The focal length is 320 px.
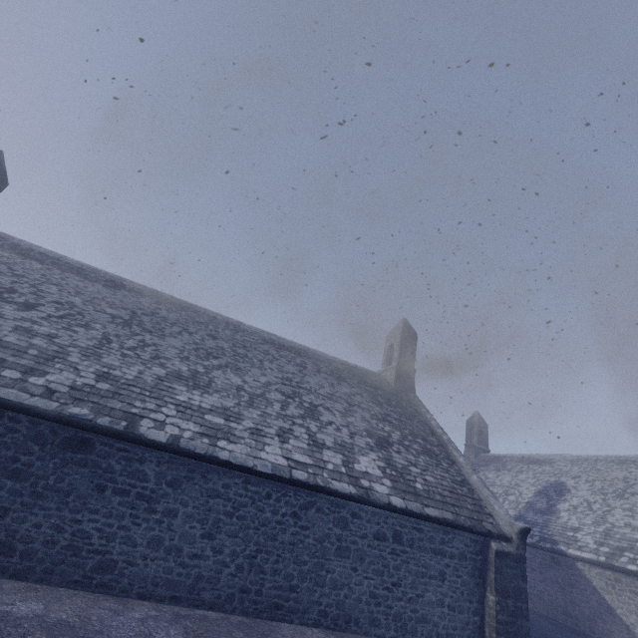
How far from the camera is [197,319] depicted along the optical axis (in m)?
14.6

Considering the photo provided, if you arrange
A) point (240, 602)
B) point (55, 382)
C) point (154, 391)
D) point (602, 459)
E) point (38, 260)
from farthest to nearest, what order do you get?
point (602, 459) > point (38, 260) > point (154, 391) > point (55, 382) > point (240, 602)

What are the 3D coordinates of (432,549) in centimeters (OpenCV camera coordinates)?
(321, 655, 905)

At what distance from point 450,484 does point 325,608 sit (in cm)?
571

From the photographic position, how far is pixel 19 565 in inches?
239

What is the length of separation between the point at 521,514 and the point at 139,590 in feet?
72.0

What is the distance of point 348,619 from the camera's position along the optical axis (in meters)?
7.71

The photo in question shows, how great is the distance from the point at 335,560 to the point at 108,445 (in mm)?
6183

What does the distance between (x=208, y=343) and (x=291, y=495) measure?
6.87 meters

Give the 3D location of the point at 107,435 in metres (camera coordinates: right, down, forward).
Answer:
(-4.75, 2.60, 7.15)

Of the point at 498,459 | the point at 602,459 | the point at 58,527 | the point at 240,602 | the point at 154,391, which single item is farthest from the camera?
the point at 498,459

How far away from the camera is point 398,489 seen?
9641 millimetres

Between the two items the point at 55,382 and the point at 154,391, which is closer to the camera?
the point at 55,382

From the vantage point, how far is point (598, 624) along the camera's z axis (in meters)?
13.9

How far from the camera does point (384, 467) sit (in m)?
10.4

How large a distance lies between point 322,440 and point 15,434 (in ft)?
24.7

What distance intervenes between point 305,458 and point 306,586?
112 inches

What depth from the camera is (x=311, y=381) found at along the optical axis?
13547 millimetres

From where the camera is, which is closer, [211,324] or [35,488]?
[35,488]

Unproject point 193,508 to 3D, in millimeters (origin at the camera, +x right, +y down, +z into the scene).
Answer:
(-2895, 4395, 7383)

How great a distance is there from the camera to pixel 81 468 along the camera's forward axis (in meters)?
6.91

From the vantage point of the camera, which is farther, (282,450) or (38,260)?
(38,260)

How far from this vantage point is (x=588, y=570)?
1484 centimetres
